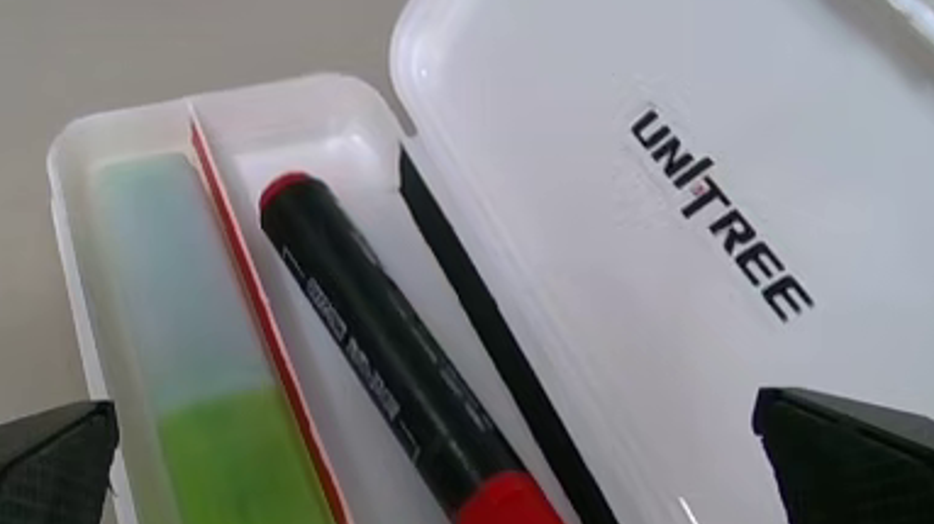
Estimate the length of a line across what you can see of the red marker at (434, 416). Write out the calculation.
True span ~ 1.7 cm
Endpoints: (400, 440), (469, 393)
Span in pixels = sqrt((469 - 400)**2 + (440 - 393)**2) = 83 px
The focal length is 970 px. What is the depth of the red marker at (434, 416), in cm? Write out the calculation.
Depth = focal length * true span / span in pixels = 970 * 1.7 / 83 = 19.9 cm
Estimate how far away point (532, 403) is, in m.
0.199
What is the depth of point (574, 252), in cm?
20.4
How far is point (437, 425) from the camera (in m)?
0.191
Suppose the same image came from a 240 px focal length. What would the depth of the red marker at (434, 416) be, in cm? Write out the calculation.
Depth = focal length * true span / span in pixels = 240 * 1.7 / 83 = 4.9 cm
